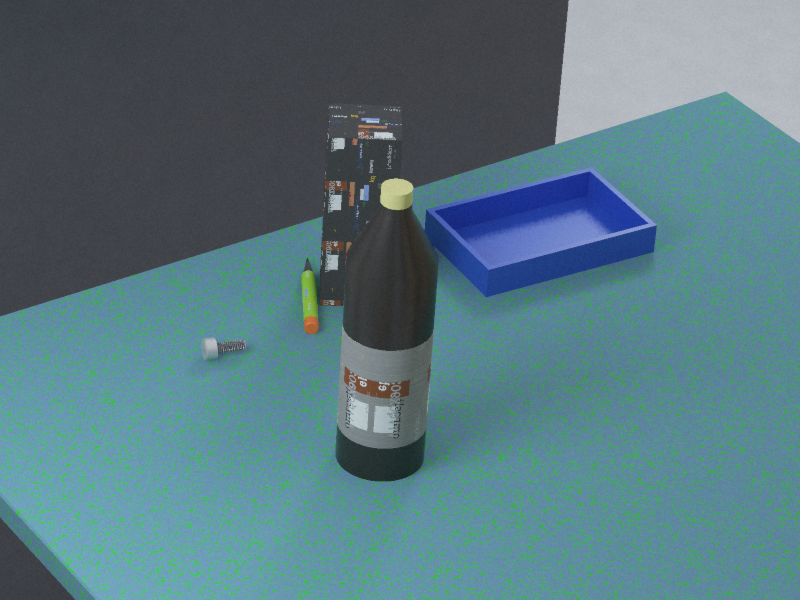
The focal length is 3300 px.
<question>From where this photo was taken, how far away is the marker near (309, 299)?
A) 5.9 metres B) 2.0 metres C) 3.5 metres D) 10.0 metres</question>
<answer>C)</answer>
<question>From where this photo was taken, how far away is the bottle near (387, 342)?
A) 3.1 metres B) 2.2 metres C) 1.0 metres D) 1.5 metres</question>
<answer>A)</answer>
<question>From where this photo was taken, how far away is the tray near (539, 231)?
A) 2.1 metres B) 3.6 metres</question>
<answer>B)</answer>
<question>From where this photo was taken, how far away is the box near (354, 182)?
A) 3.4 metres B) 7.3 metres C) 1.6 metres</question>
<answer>A)</answer>
